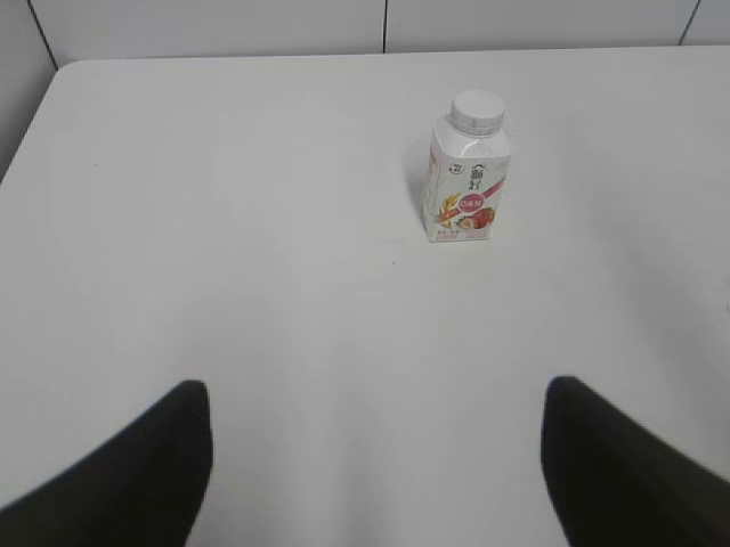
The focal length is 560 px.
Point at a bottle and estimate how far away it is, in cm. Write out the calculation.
Pixel: (464, 182)
Edges: (460, 240), (476, 91)
Span in pixels = √((476 − 460)² + (240 − 91)²) = 150 px
Actual span ≈ 12.2 cm
Distance = focal length × actual span ÷ span in pixels = 560 × 12.2 ÷ 150 = 45.5 cm
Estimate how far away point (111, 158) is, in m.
0.55
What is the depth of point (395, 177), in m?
0.54
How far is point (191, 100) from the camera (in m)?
0.61
